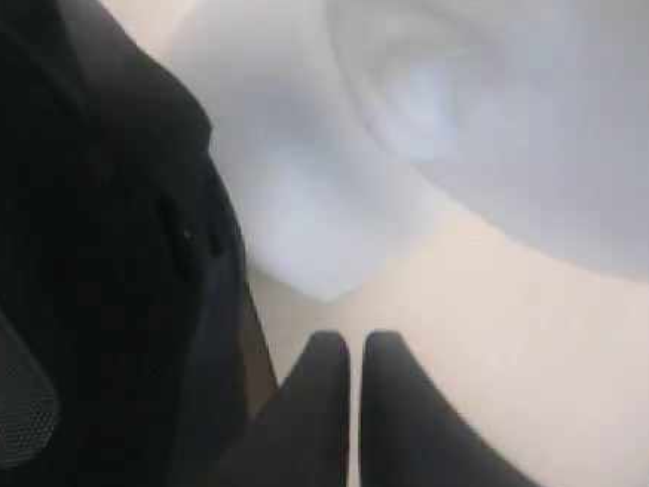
Operator: Between the surface at (462, 343) and the surface at (48, 389), which is nearer the lens? Reply in plain English.
Robot: Between the surface at (48, 389) and the surface at (462, 343), the one that comes first in depth is the surface at (48, 389).
Operator: Give me the depth of the surface at (121, 8). Roughly is fine. Reply in plain English.
Robot: In camera coordinates, the surface at (121, 8) has a depth of 317 millimeters.
Operator: How far off is the surface at (462, 343) from the surface at (582, 431)? Roughly is fine. Reply in plain English.
Robot: The 3D distance between the surface at (582, 431) and the surface at (462, 343) comes to 79 millimeters.
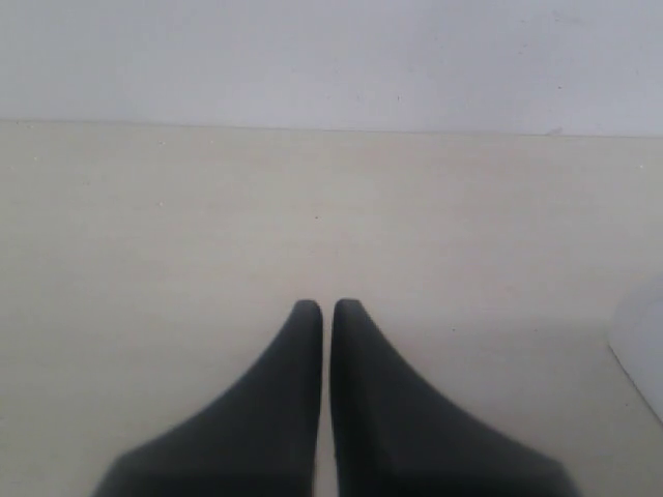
Operator: Between the surface at (156, 74) and the surface at (494, 295), which is nearer the lens? Reply in plain English.
Robot: Between the surface at (494, 295) and the surface at (156, 74), the one that comes first in depth is the surface at (494, 295).
Operator: Give me the depth of the surface at (157, 96). Roughly is fine. Reply in plain English.
Robot: In camera coordinates, the surface at (157, 96) has a depth of 611 millimeters.
Operator: How far off is the surface at (110, 274) from the surface at (157, 96)? Roughly is fine. Reply in plain English.
Robot: The 3D distance between the surface at (157, 96) and the surface at (110, 274) comes to 300 millimeters.
